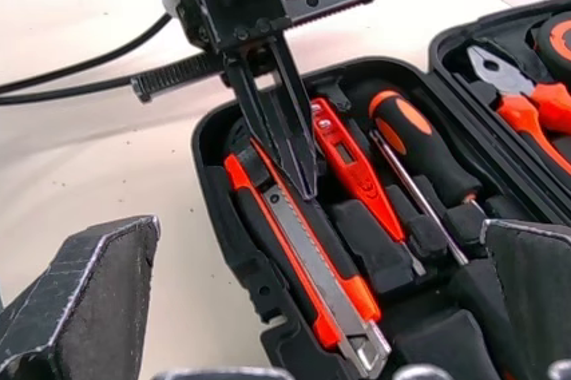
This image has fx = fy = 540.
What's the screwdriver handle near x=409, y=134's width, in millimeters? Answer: To grasp the screwdriver handle near x=409, y=134, the gripper must open about 22 millimeters.
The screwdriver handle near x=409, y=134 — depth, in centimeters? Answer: The camera sees the screwdriver handle near x=409, y=134 at a depth of 28.2 centimeters.
